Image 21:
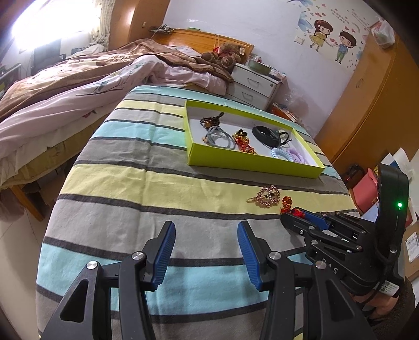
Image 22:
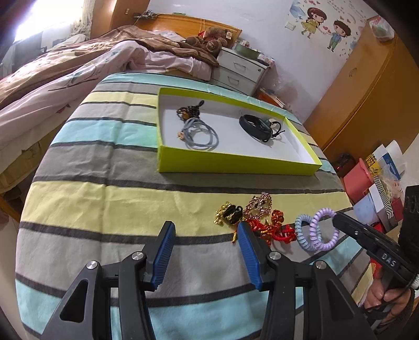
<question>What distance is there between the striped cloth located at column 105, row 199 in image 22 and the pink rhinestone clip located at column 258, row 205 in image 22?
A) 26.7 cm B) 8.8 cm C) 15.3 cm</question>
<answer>C</answer>
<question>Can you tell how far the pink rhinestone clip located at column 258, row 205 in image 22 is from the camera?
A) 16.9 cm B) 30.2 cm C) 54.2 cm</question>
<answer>A</answer>
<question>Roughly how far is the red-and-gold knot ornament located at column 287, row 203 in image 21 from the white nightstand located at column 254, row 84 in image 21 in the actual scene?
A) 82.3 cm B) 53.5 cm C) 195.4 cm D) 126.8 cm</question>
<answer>D</answer>
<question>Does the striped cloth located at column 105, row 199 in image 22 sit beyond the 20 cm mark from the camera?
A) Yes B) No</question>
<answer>B</answer>
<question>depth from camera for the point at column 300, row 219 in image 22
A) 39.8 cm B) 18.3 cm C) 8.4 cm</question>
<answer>B</answer>
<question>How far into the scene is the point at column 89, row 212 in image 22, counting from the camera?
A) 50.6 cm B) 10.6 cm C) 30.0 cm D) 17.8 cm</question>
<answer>B</answer>
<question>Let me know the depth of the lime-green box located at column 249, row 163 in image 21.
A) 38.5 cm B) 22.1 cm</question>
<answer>B</answer>
